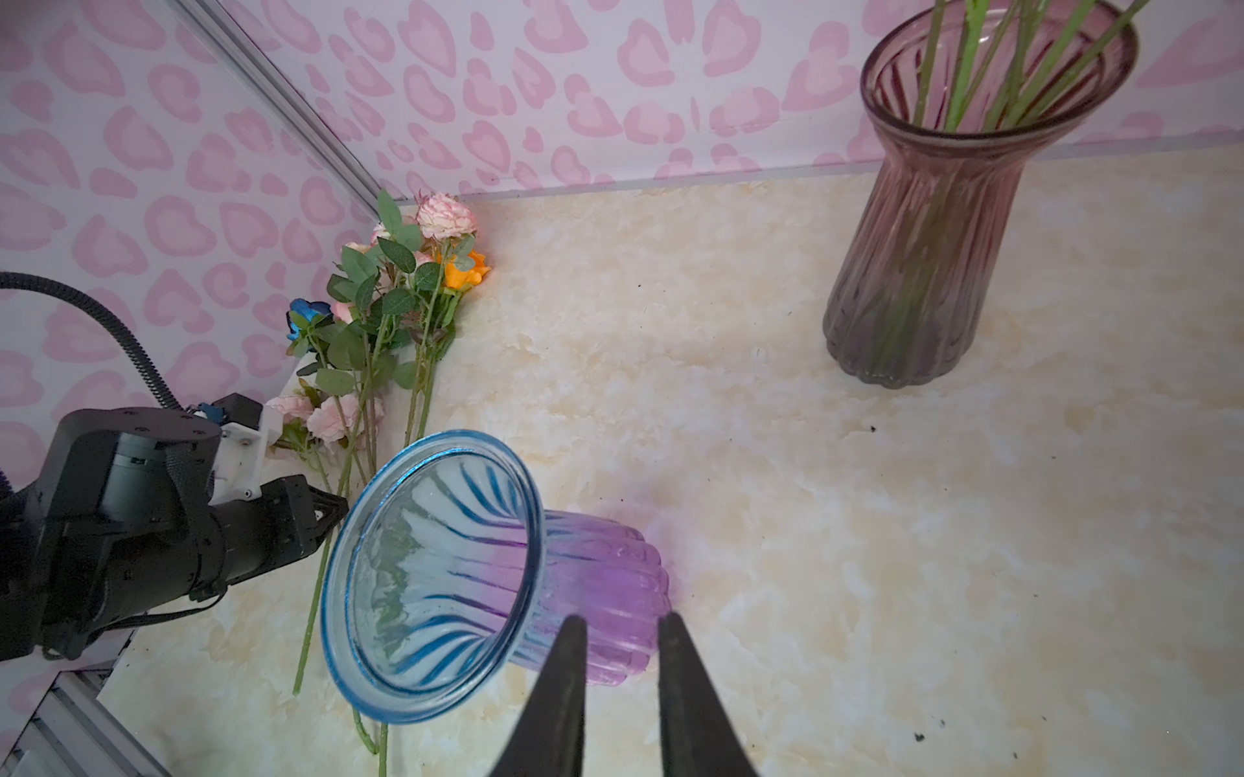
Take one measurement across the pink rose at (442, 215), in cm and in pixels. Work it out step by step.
Actual span ≈ 6.2 cm
Opposite edges: (417, 220), (469, 210)
Span in pixels = sqrt((469 - 417)^2 + (220 - 210)^2) = 53 px
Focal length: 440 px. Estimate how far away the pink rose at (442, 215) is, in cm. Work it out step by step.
Depth = focal length * actual span / span in pixels = 440 * 6.2 / 53 = 51.5 cm
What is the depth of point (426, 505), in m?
0.20
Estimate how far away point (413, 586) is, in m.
0.19
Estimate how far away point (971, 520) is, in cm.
29.6
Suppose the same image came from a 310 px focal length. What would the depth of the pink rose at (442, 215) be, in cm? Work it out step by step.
Depth = focal length * actual span / span in pixels = 310 * 6.2 / 53 = 36.3 cm
